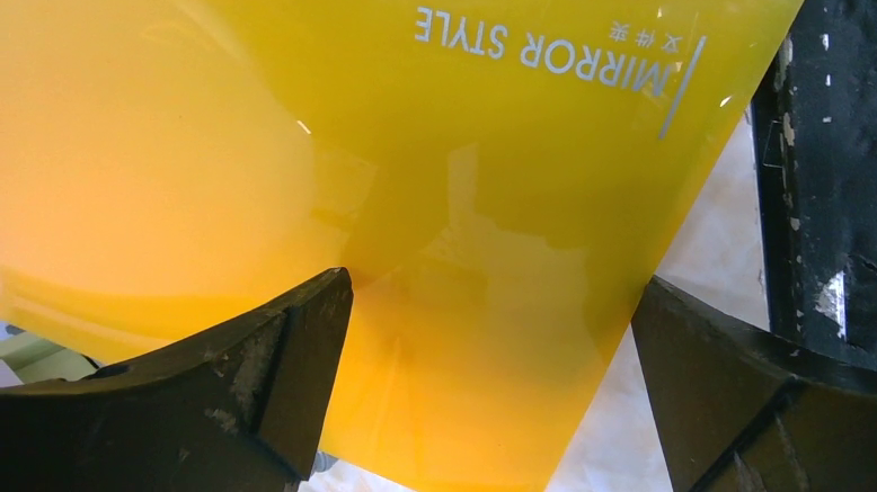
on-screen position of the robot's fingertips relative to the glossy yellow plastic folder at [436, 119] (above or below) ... below
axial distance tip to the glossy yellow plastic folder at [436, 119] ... 2.0 centimetres
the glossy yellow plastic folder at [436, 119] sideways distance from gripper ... left: 1.3 centimetres
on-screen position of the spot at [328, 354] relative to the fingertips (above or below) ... below
